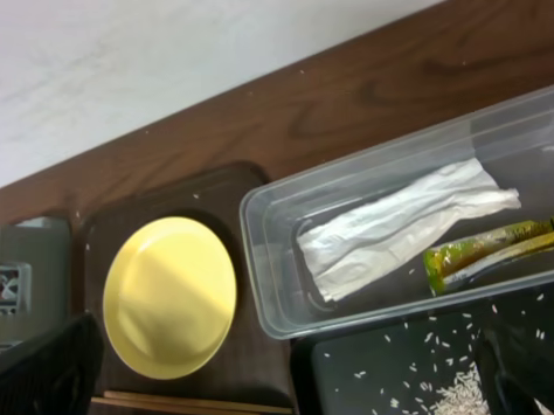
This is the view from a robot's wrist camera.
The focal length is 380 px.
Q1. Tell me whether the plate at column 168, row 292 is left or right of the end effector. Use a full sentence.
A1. Relative to the gripper, the plate is on the left.

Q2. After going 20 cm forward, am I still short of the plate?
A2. Yes.

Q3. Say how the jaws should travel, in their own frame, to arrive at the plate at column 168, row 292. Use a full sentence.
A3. In the end effector's own frame, reaching the plate at column 168, row 292 takes a move of 14.3 cm left, 21.6 cm down and 30.7 cm forward.

